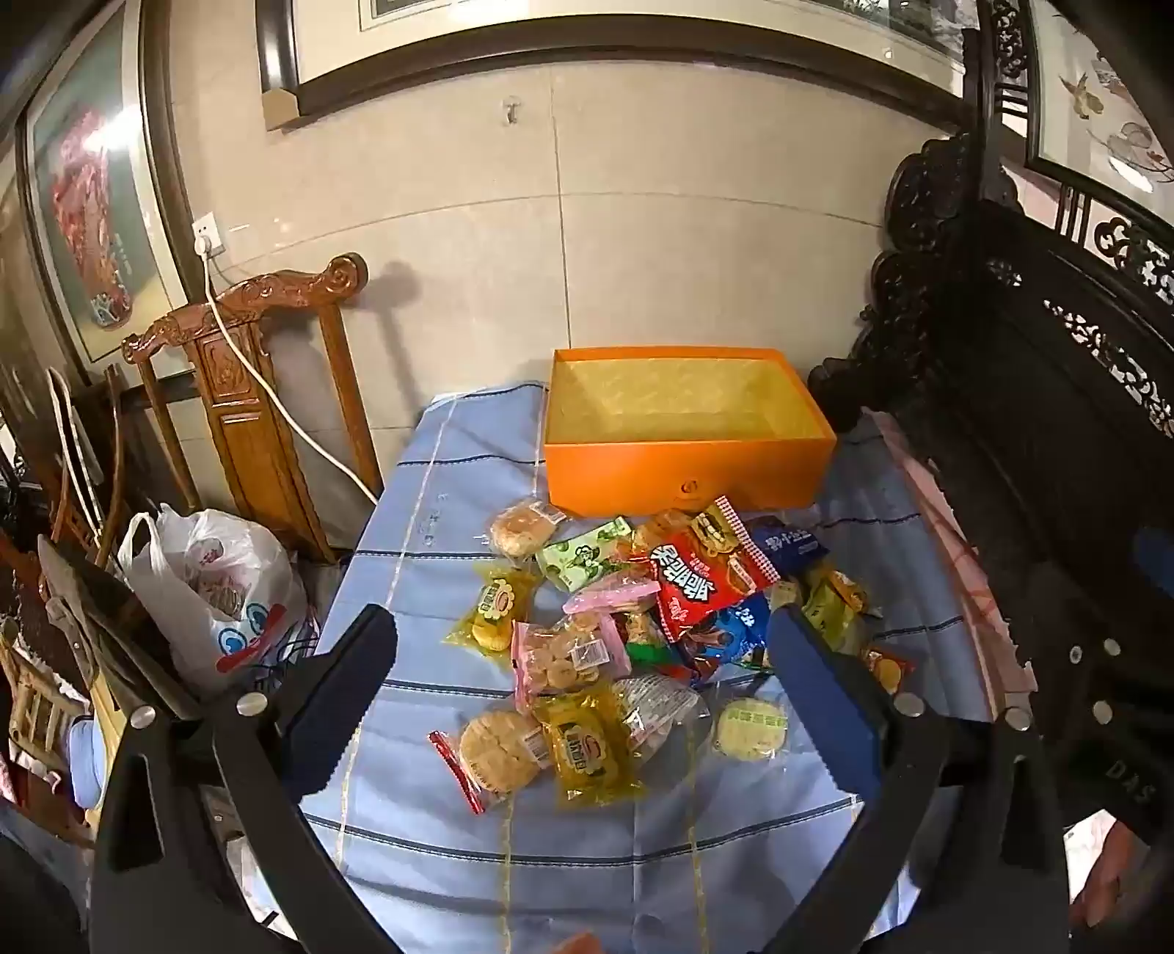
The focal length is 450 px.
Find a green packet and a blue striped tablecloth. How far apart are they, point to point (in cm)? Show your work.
Green packet: at (580, 558), depth ≈ 48.0 cm
Blue striped tablecloth: at (456, 845), depth ≈ 28.1 cm
Gap in the image plane ≈ 25.0 cm
Depth gap = 48.0 - 28.1 = 19.9 cm
Straight-line distance = sqrt(gap in the image plane^2 + depth gap^2) = sqrt(25.0^2 + 19.9^2) = 32.0 cm
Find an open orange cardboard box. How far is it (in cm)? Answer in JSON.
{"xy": [687, 470], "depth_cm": 48.8}
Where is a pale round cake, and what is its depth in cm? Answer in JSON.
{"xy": [753, 727], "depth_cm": 32.0}
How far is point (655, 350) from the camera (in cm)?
61.9
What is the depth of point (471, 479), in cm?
60.4
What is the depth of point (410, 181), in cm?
50.8
